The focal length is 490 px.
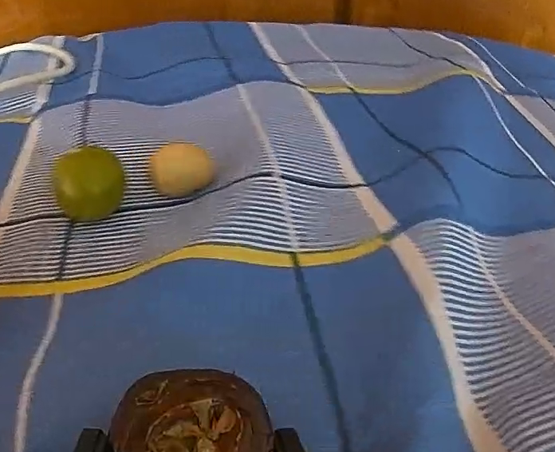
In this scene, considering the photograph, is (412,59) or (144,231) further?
(412,59)

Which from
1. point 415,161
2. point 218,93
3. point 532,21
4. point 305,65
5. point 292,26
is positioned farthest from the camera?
point 532,21

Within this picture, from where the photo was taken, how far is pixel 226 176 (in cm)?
22.7

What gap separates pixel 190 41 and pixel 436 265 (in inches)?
11.15

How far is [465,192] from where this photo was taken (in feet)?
0.691

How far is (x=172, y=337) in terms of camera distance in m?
0.153

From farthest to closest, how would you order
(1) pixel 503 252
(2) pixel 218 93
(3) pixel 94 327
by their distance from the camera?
(2) pixel 218 93
(1) pixel 503 252
(3) pixel 94 327

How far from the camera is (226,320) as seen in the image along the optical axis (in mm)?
160

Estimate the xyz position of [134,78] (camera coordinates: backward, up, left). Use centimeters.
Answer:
(-31.7, 10.3, 9.3)

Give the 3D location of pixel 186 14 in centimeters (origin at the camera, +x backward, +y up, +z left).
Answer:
(-43.2, 20.3, 7.7)

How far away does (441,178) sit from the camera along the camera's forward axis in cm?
21.5

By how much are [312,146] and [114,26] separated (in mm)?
278

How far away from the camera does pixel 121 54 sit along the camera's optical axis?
0.351m

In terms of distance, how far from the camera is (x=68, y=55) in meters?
0.338

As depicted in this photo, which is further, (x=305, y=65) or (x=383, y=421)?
(x=305, y=65)

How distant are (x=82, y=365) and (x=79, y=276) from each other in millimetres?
45

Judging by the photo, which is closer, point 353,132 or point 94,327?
point 94,327

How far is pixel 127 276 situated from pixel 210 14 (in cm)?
34.1

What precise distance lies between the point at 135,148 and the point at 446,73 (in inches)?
9.01

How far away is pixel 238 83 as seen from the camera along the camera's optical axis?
310mm

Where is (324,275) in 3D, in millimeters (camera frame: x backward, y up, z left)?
(-178, -18, -17)

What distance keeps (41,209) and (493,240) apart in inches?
8.03

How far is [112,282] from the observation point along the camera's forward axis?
17.4 cm
